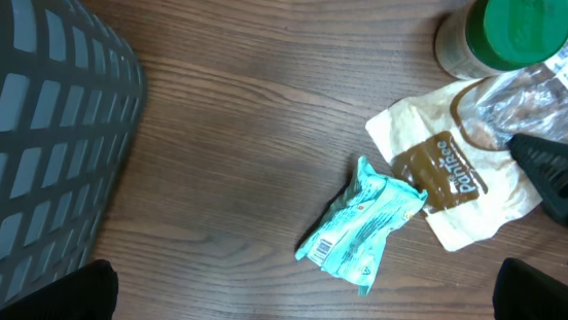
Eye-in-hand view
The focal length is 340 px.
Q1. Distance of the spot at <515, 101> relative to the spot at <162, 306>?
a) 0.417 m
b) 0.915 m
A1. a

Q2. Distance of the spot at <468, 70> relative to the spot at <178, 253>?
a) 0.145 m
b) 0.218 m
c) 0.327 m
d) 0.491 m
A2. c

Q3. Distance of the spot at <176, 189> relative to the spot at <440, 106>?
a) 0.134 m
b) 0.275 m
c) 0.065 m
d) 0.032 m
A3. b

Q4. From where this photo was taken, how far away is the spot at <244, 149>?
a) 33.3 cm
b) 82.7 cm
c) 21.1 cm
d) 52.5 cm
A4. a

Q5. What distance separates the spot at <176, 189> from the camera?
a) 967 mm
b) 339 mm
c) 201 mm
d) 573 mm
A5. b

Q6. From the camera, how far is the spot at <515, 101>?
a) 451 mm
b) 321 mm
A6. b

